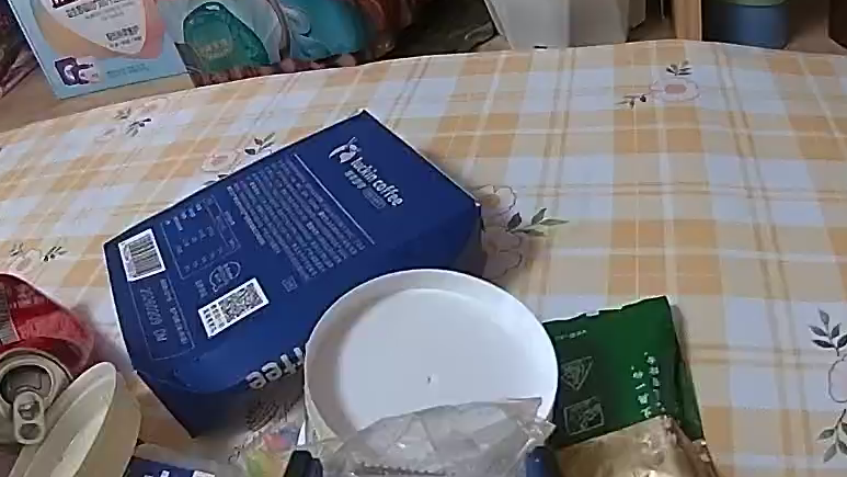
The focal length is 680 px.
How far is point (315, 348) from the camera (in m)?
0.192
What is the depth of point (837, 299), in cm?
24.4
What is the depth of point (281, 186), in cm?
31.2
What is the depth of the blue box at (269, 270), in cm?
28.5
